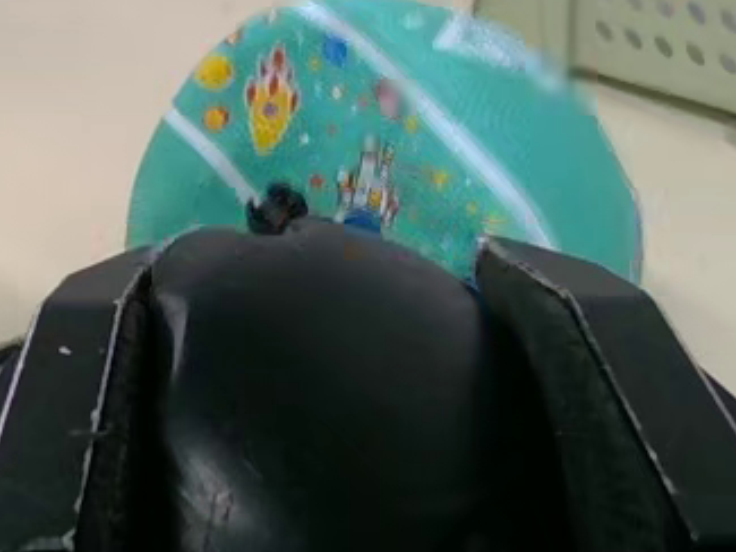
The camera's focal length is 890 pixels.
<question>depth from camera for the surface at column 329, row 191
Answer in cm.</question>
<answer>Close to 27.6 centimetres.</answer>
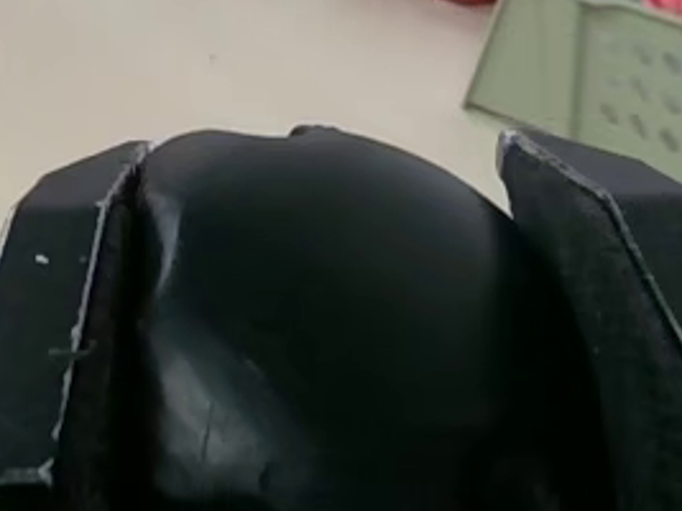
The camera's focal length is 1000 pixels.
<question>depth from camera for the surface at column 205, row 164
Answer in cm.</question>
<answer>Close to 8.4 centimetres.</answer>
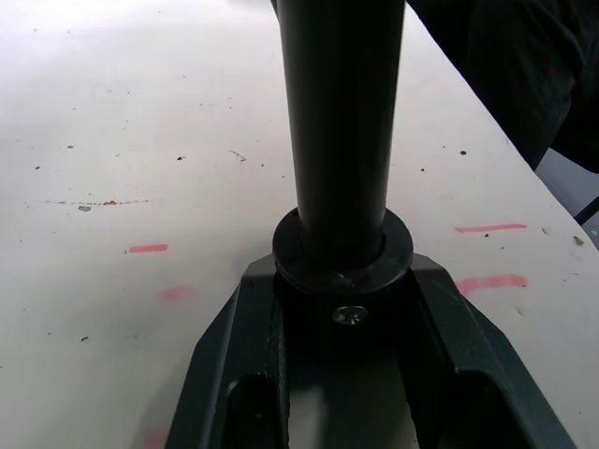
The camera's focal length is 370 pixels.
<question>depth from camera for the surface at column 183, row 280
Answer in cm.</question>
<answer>Close to 10.2 centimetres.</answer>
